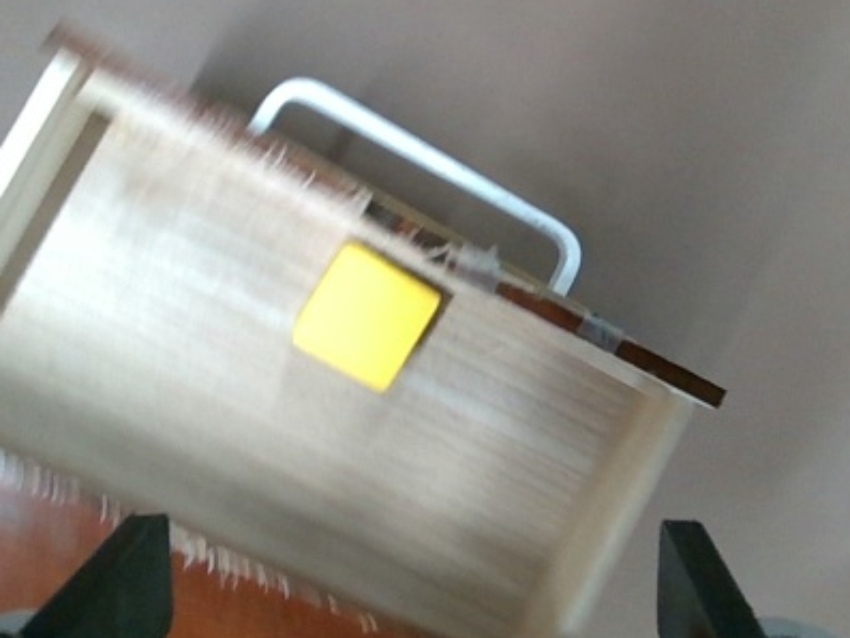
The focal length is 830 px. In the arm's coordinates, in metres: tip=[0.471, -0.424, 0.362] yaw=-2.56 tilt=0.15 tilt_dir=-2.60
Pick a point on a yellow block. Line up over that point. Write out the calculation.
Yellow block: pixel (369, 311)
Where the gripper would land: (377, 315)
Gap right in the image: about -0.005 m
Gap up in the image: about 0.002 m
Image right, in the arm's axes = (cos(yaw), sin(yaw)) = (cos(-2.56), sin(-2.56)) = (-0.836, -0.549)
Image up, in the arm's axes = (-sin(yaw), cos(yaw)) = (0.549, -0.836)
Move = gap right * image right + gap up * image up = -0.005 * (-0.836, -0.549) + 0.002 * (0.549, -0.836) = (0.005, 0.001) m
Target = tip + move = (0.471, -0.424) + (0.005, 0.001) = (0.476, -0.423) m
Distance to move = sqrt(0.005^2 + 0.001^2) = 0.005 m
Lined up to begin with (within 0.02 m)? 0.005 < 0.02, so yes
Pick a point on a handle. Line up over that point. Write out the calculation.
Handle: pixel (307, 93)
Where the gripper would land: (377, 315)
Gap right in the image: about -0.036 m
Gap up in the image: about 0.112 m
Image right, in the arm's axes = (cos(yaw), sin(yaw)) = (cos(-2.56), sin(-2.56)) = (-0.836, -0.549)
Image up, in the arm's axes = (-sin(yaw), cos(yaw)) = (0.549, -0.836)
Move = gap right * image right + gap up * image up = -0.036 * (-0.836, -0.549) + 0.112 * (0.549, -0.836) = (0.092, -0.074) m
Target = tip + move = (0.471, -0.424) + (0.092, -0.074) = (0.563, -0.498) m
Distance to move = sqrt(0.092^2 + (-0.074)^2) = 0.118 m
Lined up to begin with (within 0.02 m)? 0.118 >= 0.02, so no
